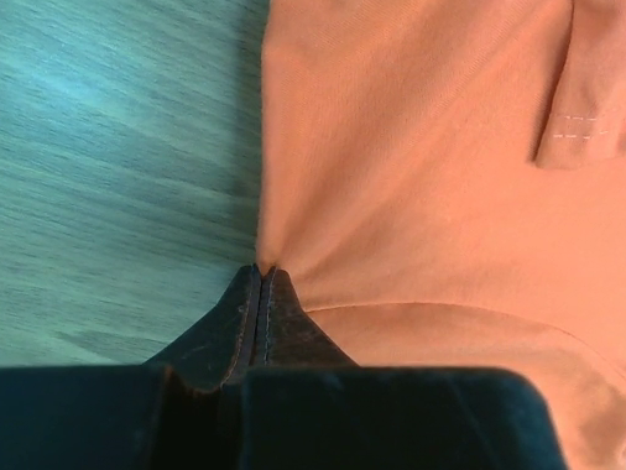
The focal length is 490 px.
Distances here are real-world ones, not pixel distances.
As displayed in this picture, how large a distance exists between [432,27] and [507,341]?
0.408 ft

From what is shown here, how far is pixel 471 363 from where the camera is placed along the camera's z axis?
193mm

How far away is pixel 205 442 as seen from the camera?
1.99 inches

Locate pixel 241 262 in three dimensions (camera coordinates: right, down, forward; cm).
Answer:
(-2.3, 0.9, 15.8)

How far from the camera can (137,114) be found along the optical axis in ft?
0.422

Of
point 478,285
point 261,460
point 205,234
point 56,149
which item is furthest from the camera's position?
point 478,285

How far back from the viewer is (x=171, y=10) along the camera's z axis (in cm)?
11.8

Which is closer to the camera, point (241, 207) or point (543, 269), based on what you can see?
point (241, 207)

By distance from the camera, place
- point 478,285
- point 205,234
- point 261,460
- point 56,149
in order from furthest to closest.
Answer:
1. point 478,285
2. point 205,234
3. point 56,149
4. point 261,460

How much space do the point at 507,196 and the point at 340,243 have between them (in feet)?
0.191

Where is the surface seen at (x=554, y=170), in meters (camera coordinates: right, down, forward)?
(0.079, -0.021, 0.162)

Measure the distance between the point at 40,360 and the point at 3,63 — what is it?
0.099 m

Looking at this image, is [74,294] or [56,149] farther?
[74,294]

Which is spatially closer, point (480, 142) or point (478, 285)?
point (480, 142)

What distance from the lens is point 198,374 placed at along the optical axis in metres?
0.072

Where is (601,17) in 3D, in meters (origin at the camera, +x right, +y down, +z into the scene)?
(0.079, -0.059, 0.134)

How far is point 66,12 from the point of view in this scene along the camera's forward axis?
113 mm

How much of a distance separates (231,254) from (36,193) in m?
0.060

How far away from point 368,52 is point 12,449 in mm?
125

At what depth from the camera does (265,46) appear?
0.400ft

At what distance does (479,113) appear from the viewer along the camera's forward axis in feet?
0.483

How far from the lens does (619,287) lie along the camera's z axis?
0.640ft
